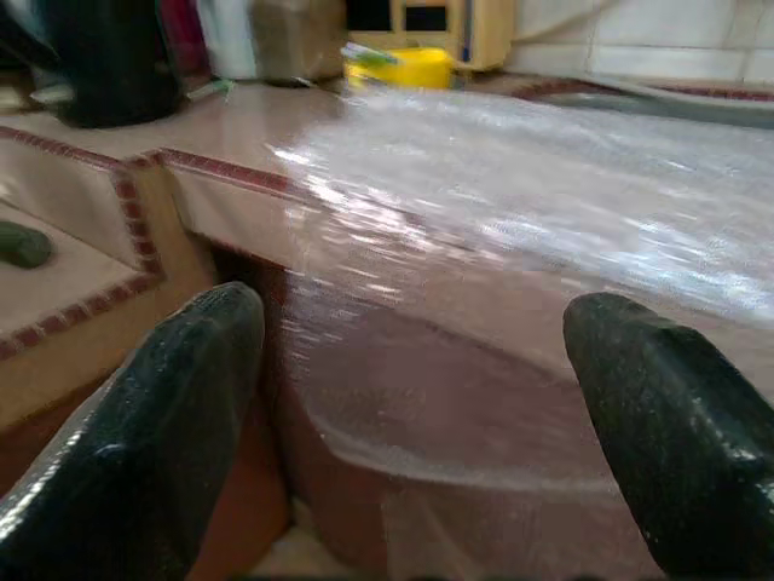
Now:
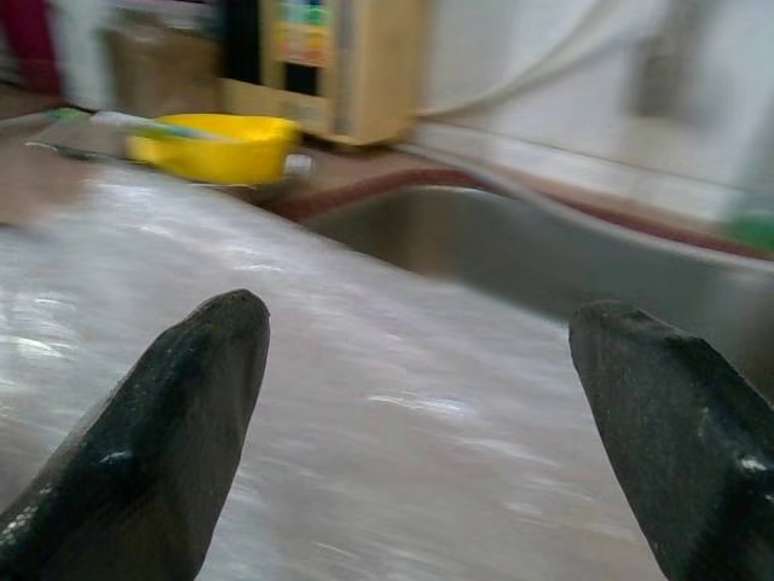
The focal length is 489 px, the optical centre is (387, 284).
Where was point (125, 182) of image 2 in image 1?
[369, 95]
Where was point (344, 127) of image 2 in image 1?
[470, 55]
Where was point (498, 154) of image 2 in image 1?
[601, 60]
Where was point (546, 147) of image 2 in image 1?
[647, 46]
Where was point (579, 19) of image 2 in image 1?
out of view
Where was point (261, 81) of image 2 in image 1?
[392, 26]
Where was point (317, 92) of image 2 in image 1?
[444, 26]
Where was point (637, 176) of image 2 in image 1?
[740, 55]
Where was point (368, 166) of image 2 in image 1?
[493, 85]
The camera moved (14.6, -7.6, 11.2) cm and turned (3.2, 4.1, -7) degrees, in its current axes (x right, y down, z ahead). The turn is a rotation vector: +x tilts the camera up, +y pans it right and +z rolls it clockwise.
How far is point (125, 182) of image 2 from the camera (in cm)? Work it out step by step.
Same point in image 1: (369, 95)
Lens distortion: small
Corrected for the turn = (369, 95) rotated by (-3.2, -4.1, 7) degrees = (356, 122)
Parallax in x = 356 - 125 = 231 px
Pixels from centre = 356 - 387 = -31 px
Depth = (focal length * move right - pixels from centre * move ahead) / parallax = (489 * 14.6 - (-31) * 11.2) / 231 = (7139.4 - (-347.2)) / 231 = 7486.6 / 231 = 32.4 cm
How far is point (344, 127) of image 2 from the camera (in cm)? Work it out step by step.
Same point in image 1: (470, 55)
Lens distortion: small
Corrected for the turn = (470, 55) rotated by (-3.2, -4.1, 7) degrees = (458, 99)
Parallax in x = 458 - 344 = 114 px
Pixels from centre = 458 - 387 = 71 px
Depth = (focal length * move right - pixels from centre * move ahead) / parallax = (489 * 14.6 - 71 * 11.2) / 114 = (7139.4 - 795.2) / 114 = 6344.2 / 114 = 55.7 cm
